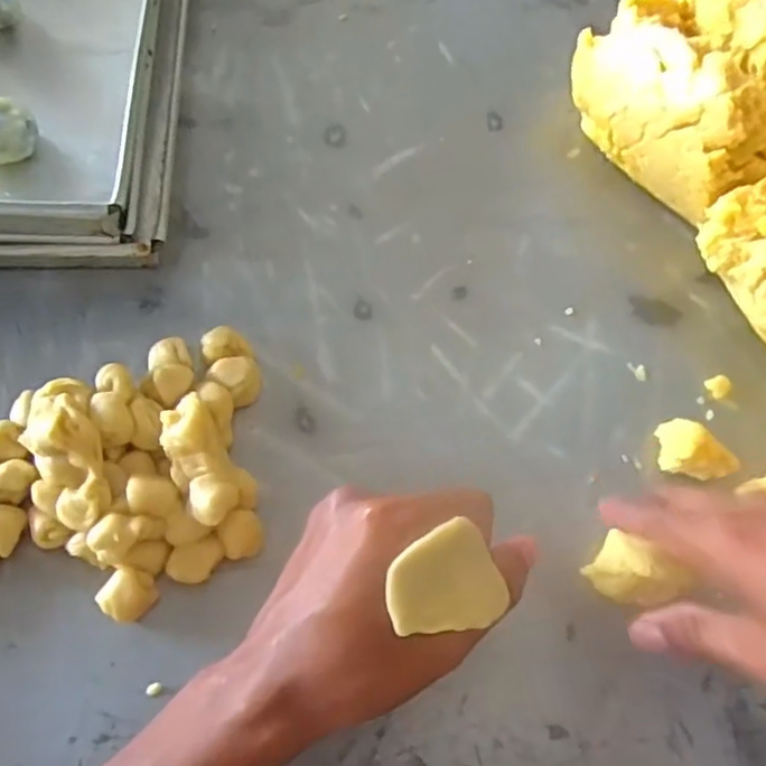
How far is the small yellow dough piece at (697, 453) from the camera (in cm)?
35.0
